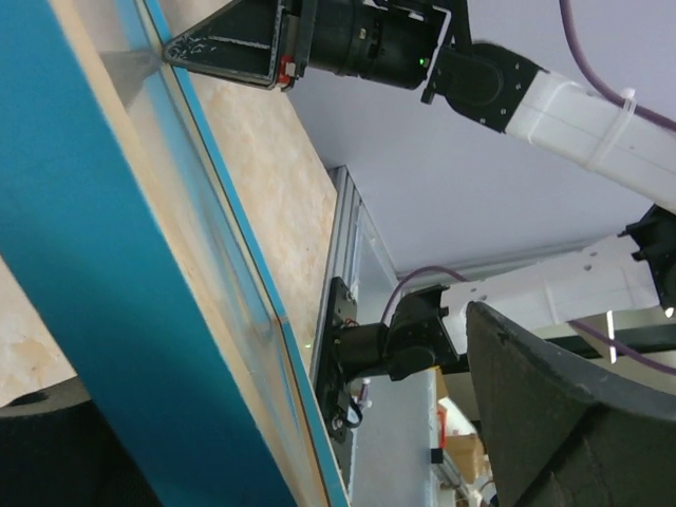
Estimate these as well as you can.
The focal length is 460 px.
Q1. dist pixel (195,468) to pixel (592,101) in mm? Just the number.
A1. 384

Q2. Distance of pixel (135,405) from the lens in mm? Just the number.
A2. 69

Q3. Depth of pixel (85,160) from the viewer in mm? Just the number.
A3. 56

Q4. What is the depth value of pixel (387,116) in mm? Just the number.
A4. 666

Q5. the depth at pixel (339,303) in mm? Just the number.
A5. 584

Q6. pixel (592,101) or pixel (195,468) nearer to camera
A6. pixel (195,468)

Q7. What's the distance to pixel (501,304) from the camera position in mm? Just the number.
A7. 451

